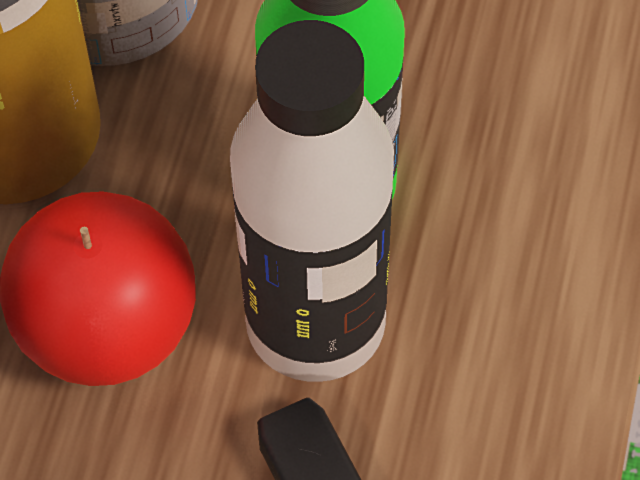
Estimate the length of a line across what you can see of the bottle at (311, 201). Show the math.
Actual size ≈ 4.7 cm
Edges: (234, 201), (391, 201)
Apparent size = 391 - 234 = 157 px
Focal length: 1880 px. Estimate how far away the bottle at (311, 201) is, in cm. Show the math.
Depth = focal length · actual size / apparent size = 1880 · 4.7 / 157 = 56.3 cm
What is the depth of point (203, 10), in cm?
71.3
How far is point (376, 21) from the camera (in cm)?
57.6
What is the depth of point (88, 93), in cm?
65.2
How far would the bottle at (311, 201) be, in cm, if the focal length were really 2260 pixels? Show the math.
Depth = focal length · actual size / apparent size = 2260 · 4.7 / 157 = 67.7 cm
